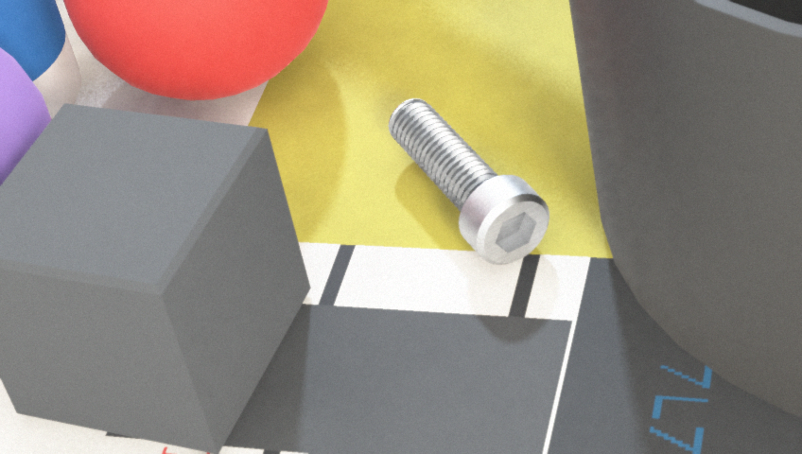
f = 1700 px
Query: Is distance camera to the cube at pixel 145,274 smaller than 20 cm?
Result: No
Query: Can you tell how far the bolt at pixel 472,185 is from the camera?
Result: Around 37.8 cm
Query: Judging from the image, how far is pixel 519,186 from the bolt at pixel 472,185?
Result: Around 1.3 cm
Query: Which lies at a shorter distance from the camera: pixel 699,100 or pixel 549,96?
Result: Pixel 699,100
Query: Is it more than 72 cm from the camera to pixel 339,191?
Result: No
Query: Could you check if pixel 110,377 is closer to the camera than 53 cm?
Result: Yes
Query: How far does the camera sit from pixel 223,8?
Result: Around 40.1 cm
